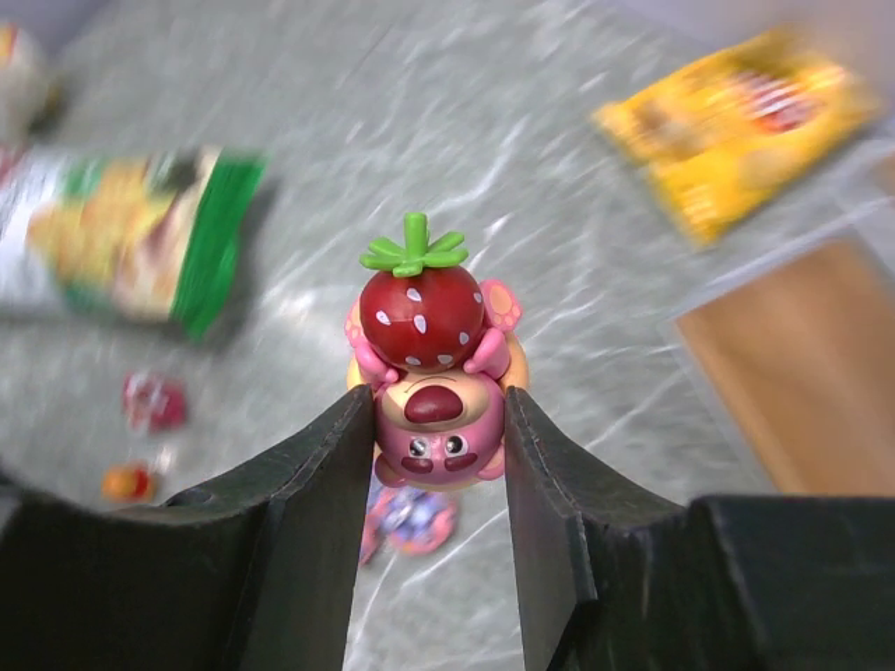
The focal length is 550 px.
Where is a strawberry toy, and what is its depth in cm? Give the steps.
Pixel: (424, 322)
Opposite edges: (360, 315), (471, 276)
Size in pixels = sqrt((471 - 360)^2 + (315 - 276)^2) = 118 px
Physical size: about 2.8 cm
Distance = focal length * physical size / size in pixels = 550 * 2.8 / 118 = 13.1 cm
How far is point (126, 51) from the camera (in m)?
0.587
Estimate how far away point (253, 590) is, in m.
0.060
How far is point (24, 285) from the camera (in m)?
0.438
